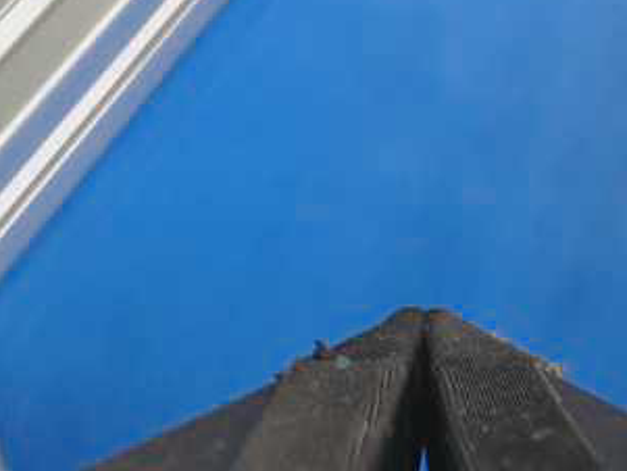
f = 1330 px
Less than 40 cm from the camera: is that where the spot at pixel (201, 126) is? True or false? true
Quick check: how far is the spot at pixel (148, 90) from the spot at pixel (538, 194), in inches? 3 in
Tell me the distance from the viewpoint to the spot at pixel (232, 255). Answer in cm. 26 cm
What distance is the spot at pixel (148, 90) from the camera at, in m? 0.28 m
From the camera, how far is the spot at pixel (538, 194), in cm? 27 cm
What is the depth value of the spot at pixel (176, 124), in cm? 28 cm
